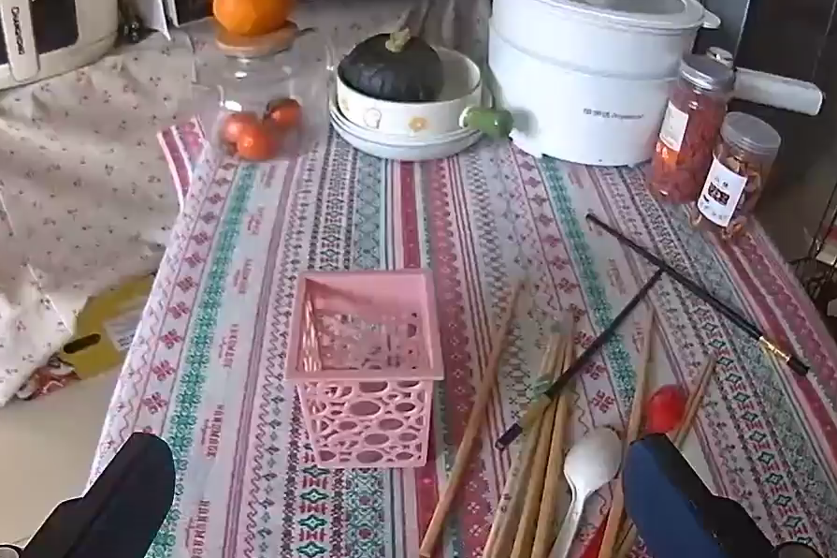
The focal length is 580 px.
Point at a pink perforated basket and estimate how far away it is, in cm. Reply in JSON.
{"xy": [359, 404], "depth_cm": 30.2}
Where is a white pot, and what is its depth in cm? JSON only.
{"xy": [587, 50], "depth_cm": 48.8}
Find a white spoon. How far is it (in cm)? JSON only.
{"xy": [593, 463], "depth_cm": 32.7}
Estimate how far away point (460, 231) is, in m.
0.51
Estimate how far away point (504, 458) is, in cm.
35.1
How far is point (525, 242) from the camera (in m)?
0.50
